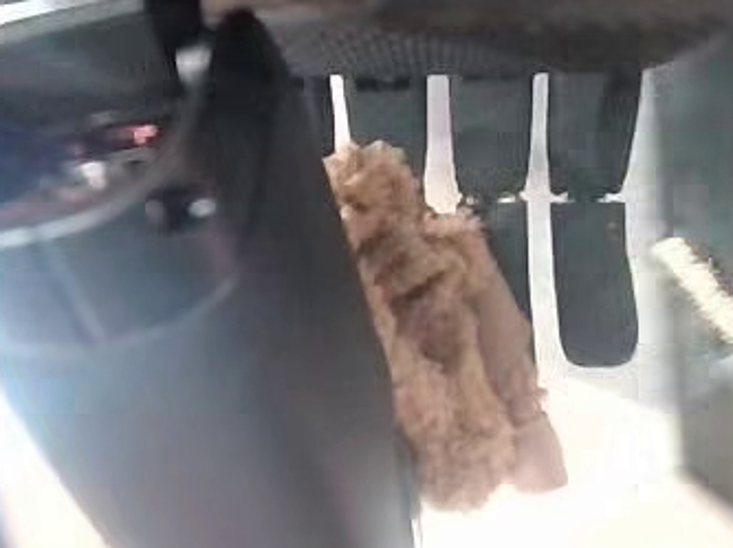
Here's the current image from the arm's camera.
### Let me know the depth of point (274, 458).
3 inches.

### Quick check: how far is point (617, 124) from point (208, 388)?
4 inches.

### Point (298, 260) — depth?
3 inches.

### ok so point (617, 124) and point (307, 313), which one is further away from the camera in this shot
Point (617, 124).

### Quick one: point (322, 119) or point (388, 480), which is farther out from the camera?
Point (322, 119).

